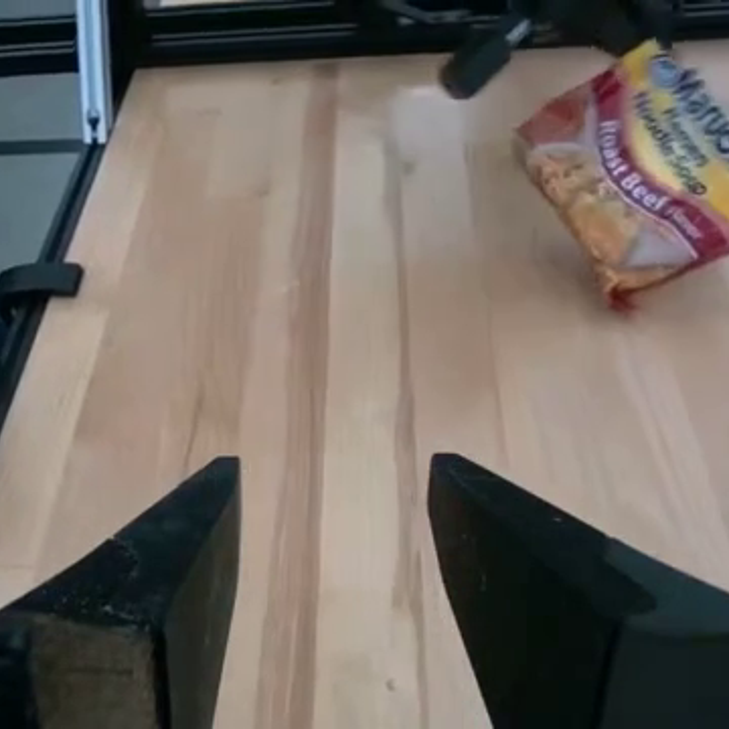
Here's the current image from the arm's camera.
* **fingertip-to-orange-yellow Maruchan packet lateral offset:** 7 inches to the right
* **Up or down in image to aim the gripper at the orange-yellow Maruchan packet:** up
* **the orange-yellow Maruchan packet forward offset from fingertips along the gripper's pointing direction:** 10 inches
